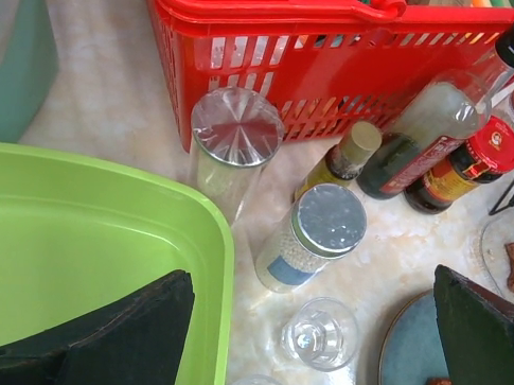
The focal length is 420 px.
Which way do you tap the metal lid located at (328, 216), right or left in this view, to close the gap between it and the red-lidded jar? right
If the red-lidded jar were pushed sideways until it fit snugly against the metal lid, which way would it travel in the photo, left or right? left
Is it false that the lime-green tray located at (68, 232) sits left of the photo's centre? no
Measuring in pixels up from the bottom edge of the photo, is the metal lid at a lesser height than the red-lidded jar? yes
